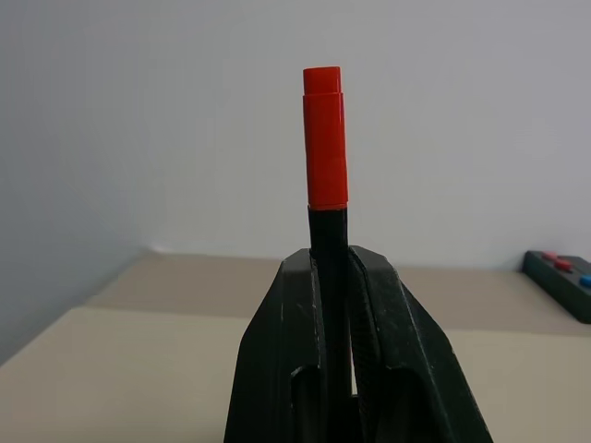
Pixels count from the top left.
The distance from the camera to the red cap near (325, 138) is 92 millimetres.
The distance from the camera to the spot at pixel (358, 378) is 68 millimetres.
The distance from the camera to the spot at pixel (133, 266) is 536 millimetres.
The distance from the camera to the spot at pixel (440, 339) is 64 millimetres.
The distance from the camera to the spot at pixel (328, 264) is 93 millimetres.
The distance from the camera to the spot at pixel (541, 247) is 595 millimetres.
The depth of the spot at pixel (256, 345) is 65 millimetres.
